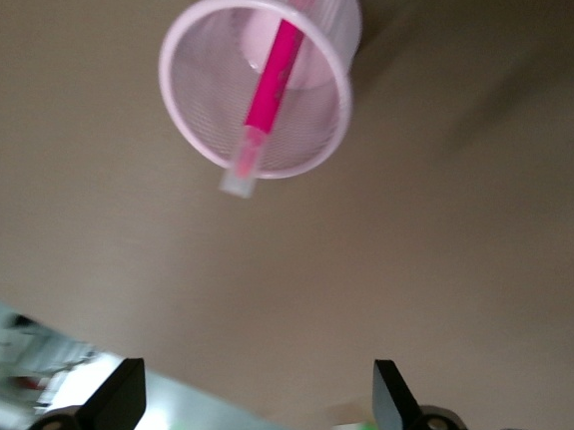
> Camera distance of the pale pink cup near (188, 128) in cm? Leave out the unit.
18.2
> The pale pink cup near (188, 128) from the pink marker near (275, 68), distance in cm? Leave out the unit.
5.1
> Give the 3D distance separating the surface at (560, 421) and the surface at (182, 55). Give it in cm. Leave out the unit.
66.5
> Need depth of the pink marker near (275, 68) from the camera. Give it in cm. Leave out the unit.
18.9
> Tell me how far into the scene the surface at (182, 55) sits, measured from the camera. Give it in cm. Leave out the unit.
17.0
